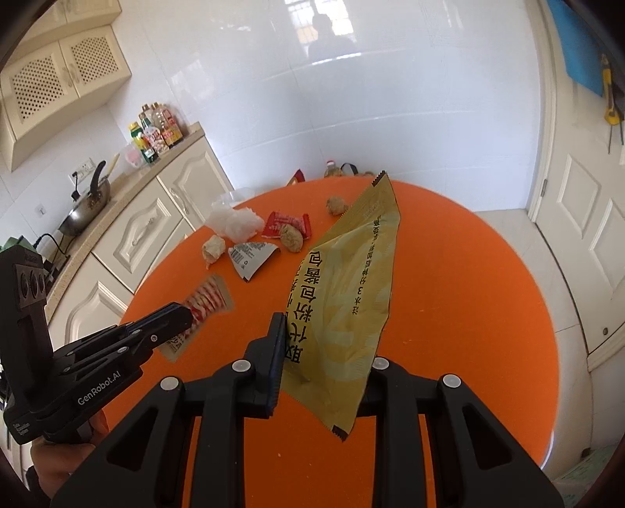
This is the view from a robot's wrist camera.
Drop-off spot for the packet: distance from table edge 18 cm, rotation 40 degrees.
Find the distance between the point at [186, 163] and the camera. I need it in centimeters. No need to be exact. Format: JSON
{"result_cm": 95}
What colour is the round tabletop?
The tabletop is orange.
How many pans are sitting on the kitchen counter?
There is one pan on the counter.
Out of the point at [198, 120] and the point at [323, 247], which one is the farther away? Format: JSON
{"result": "point at [198, 120]"}
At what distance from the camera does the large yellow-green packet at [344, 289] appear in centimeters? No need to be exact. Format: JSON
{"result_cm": 9}
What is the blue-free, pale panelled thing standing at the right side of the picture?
It is a white door.
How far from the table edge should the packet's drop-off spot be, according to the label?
18 cm
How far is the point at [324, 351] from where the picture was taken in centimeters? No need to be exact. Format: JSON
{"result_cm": 9}
